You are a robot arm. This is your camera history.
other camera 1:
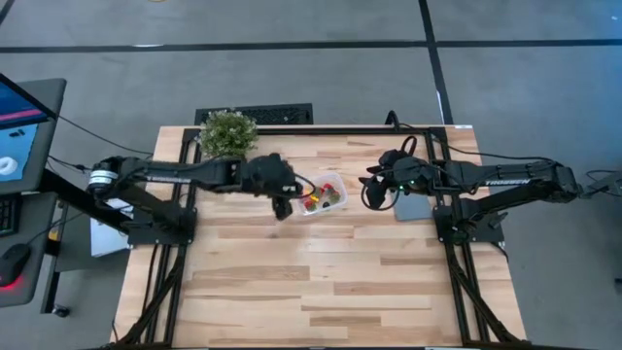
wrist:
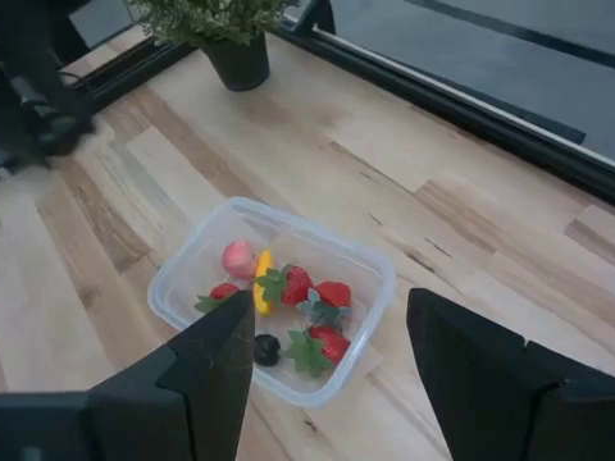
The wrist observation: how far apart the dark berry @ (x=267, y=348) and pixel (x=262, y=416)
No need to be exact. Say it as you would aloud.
two inches

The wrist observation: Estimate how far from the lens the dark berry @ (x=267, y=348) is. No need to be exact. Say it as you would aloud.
thirteen inches

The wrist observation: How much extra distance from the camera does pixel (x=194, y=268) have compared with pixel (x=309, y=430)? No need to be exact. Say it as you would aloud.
two inches

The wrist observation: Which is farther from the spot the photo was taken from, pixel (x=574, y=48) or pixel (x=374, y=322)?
pixel (x=574, y=48)

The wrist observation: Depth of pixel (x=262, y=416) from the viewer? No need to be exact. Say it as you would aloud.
twelve inches

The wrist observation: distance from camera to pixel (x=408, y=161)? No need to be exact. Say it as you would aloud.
seventeen inches

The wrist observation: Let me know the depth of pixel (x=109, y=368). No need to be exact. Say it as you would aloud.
fourteen inches

